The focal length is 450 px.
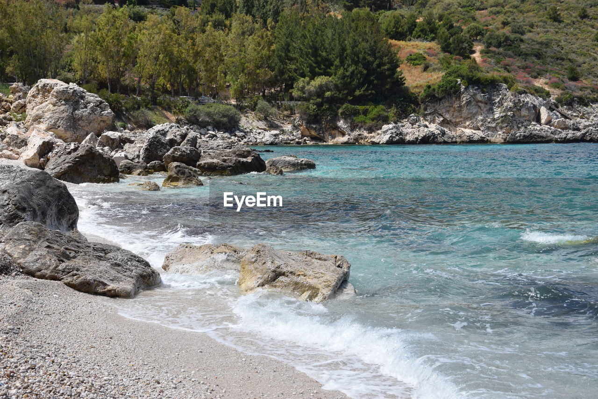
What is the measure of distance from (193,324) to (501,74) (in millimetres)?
72222

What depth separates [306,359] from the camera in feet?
16.4

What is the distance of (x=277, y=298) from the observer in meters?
6.96

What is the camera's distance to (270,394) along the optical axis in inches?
161

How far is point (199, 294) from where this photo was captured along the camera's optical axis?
23.9 feet

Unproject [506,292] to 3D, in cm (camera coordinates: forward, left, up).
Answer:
(738, -340, -152)

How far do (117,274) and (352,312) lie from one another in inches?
148

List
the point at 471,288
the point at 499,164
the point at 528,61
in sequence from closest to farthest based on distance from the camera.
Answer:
the point at 471,288
the point at 499,164
the point at 528,61

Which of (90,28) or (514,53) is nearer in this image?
(90,28)

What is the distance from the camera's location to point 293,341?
553 centimetres

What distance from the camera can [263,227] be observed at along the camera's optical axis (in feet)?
41.3

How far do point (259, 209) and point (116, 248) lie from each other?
7611mm

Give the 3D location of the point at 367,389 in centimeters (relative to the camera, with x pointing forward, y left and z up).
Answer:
(434, -66, -183)

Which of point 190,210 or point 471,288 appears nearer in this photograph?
point 471,288

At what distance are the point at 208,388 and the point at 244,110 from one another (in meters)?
61.1

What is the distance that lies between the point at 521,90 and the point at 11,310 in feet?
215

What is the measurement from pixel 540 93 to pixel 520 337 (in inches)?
2547

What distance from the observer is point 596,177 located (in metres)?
23.1

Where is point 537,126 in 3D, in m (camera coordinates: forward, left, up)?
(58.62, -30.93, 9.53)

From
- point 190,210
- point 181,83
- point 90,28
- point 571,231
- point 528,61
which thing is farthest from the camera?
point 528,61

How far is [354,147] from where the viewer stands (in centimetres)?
5272

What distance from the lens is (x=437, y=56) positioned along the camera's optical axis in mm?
73188

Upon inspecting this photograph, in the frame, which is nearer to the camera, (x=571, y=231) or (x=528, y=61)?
(x=571, y=231)
